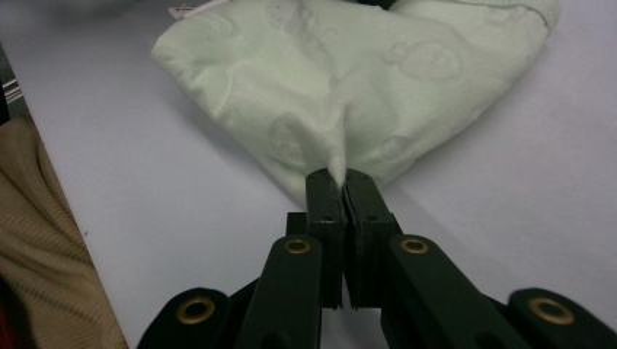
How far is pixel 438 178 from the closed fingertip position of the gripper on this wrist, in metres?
0.04

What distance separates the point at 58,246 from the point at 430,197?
0.23 metres

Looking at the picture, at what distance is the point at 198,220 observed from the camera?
0.382 ft

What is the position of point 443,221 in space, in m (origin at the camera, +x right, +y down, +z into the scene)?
(0.046, 0.016, 0.108)

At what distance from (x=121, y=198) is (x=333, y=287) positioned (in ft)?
0.30

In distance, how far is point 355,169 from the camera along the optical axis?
9.8 cm

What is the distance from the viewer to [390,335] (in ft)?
0.23

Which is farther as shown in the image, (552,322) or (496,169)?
(496,169)

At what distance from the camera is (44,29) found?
170mm

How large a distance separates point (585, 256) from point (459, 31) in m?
0.09

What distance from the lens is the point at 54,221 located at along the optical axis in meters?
0.21

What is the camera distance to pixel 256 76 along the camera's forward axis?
104 mm

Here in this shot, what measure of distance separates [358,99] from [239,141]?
4.1 centimetres

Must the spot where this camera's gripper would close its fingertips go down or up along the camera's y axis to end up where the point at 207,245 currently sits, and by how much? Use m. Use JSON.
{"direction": "down", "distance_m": 0.019}

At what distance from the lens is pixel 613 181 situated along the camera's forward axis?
11.0 centimetres

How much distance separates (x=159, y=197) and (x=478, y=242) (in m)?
0.12

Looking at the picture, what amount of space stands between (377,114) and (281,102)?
0.03 m

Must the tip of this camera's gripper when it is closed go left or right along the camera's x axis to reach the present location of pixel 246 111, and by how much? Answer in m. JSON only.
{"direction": "left", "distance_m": 0.028}

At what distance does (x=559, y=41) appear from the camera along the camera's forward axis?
138mm

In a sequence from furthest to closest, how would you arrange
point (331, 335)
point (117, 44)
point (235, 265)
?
1. point (117, 44)
2. point (235, 265)
3. point (331, 335)

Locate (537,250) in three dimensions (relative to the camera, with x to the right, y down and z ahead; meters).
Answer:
(0.075, 0.025, 0.102)

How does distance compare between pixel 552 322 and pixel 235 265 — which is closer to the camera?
pixel 552 322

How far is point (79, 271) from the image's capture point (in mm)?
198

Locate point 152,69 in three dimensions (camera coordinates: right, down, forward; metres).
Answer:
(-0.075, -0.050, 0.151)

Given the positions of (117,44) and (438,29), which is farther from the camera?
(117,44)

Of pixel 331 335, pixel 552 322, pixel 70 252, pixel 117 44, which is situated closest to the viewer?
pixel 552 322

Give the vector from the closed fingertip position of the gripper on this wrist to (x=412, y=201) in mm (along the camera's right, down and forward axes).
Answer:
(28, 3, 0)
